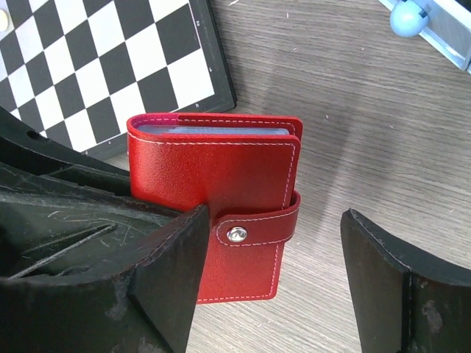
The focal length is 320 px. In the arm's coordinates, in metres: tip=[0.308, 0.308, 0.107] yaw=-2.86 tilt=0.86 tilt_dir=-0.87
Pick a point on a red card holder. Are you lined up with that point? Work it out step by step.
Red card holder: at (213, 184)
Going straight down, the gripper lands at: (278, 211)
Gap right in the image ≈ -0.022 m
Gap up in the image ≈ 0.015 m
Image right, in the arm's axes = (cos(yaw), sin(yaw)) = (cos(-2.86), sin(-2.86)) = (-0.961, -0.278)
Image up, in the arm's axes = (-sin(yaw), cos(yaw)) = (0.278, -0.961)
Move = gap right * image right + gap up * image up = -0.022 * (-0.961, -0.278) + 0.015 * (0.278, -0.961) = (0.025, -0.008) m
Goal = tip + move = (0.308, 0.308) + (0.025, -0.008) = (0.333, 0.300) m
Length of the move = sqrt(0.025^2 + (-0.008)^2) = 0.026 m
Lined up (within 0.02 m)? 0.026 >= 0.02, so no
